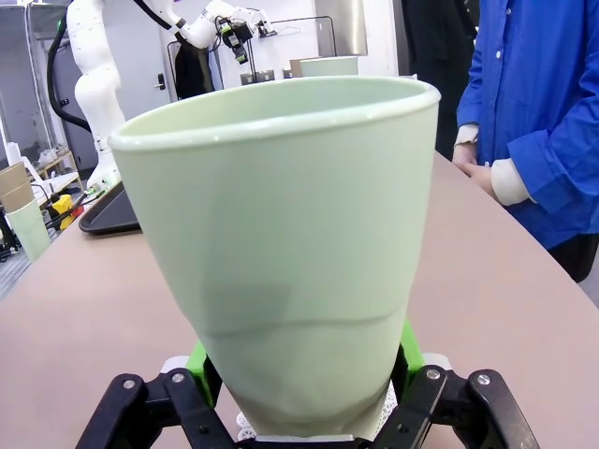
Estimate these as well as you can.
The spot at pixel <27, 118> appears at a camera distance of 2.583 metres.
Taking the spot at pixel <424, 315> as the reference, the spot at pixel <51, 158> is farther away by 2.336 metres.
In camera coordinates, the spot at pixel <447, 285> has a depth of 0.244 metres.
